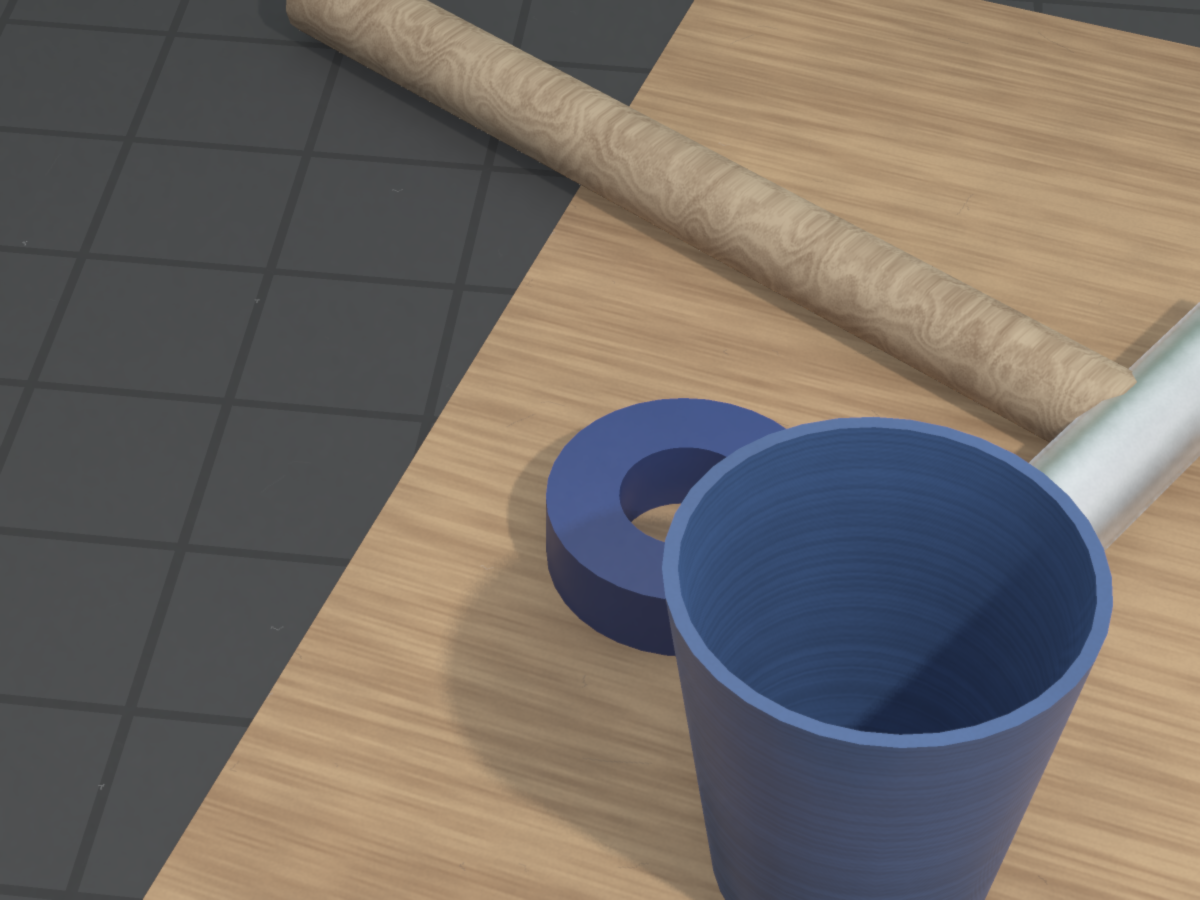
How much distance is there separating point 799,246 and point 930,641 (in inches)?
5.83

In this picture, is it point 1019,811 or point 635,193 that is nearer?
point 1019,811

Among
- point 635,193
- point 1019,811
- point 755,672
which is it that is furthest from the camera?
point 635,193

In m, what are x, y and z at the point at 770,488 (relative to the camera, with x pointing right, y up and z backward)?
(0.034, -0.008, -0.522)

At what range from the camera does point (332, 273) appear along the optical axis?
688 mm

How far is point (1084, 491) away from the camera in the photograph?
59.7 cm

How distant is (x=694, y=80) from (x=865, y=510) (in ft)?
0.818

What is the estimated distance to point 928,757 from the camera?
0.465 metres

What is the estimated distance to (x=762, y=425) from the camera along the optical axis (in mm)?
620

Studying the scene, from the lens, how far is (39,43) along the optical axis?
2.494 feet

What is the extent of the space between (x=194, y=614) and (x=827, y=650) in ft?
0.493

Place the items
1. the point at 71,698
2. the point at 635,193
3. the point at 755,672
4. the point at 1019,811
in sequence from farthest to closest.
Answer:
the point at 635,193
the point at 71,698
the point at 755,672
the point at 1019,811

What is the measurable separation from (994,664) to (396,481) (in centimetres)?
16.7

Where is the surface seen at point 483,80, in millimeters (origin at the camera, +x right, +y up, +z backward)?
(-32, 101, -712)

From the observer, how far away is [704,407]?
0.624m

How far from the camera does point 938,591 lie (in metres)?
0.539

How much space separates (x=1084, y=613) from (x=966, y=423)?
158 millimetres

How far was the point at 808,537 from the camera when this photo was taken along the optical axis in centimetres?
53.4

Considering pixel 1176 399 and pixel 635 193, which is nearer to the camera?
pixel 1176 399

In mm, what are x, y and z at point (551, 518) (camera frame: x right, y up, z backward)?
(-11, -16, -597)

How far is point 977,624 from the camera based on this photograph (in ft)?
1.760

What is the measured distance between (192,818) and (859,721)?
14.6cm
